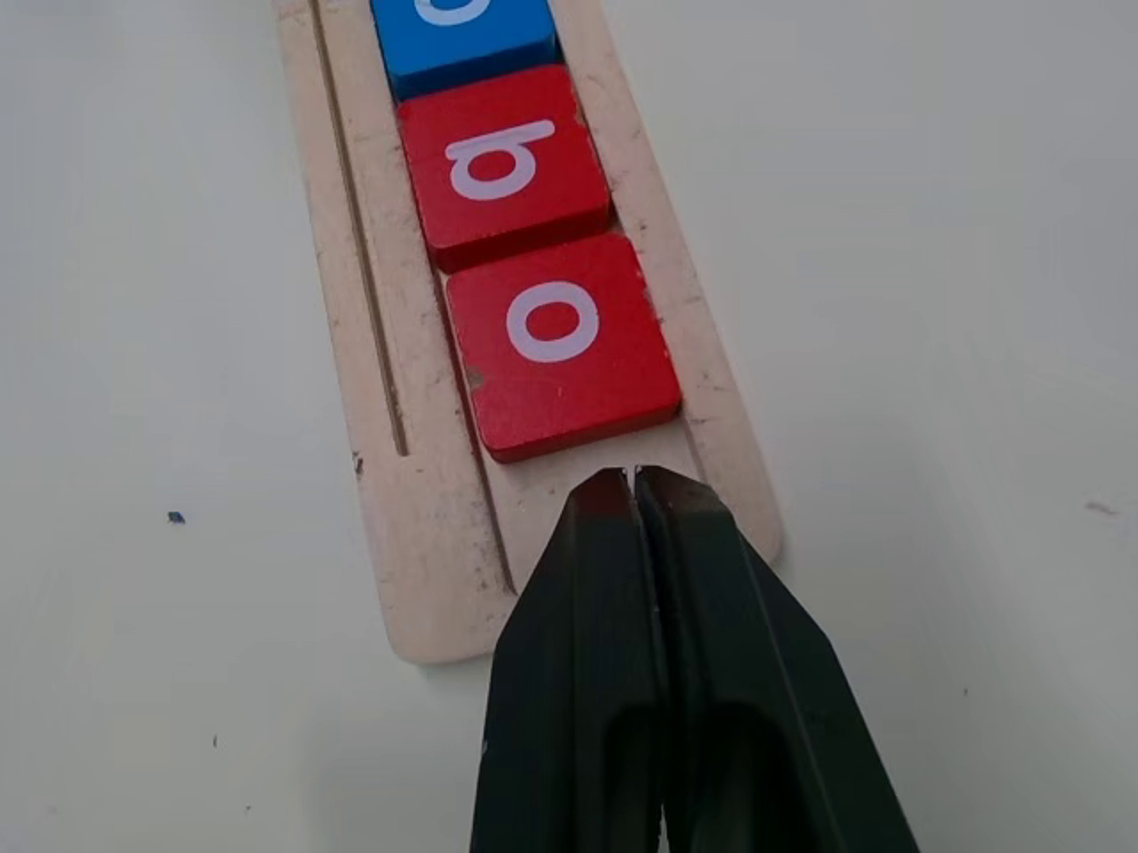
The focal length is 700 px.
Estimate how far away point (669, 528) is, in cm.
7.5
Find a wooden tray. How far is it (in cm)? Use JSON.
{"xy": [459, 523], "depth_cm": 11.8}
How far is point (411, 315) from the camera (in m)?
0.131
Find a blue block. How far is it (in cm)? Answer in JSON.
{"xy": [440, 43], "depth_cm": 14.2}
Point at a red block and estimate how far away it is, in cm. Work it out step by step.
Location: (562, 350)
Edge pixels: (466, 371), (657, 322)
Size in the image = sqrt((657 - 466)^2 + (371 - 322)^2) = 197 px
True size: about 3.4 cm
Distance = focal length * true size / size in the image = 700 * 3.4 / 197 = 12.1 cm
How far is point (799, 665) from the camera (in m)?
0.063
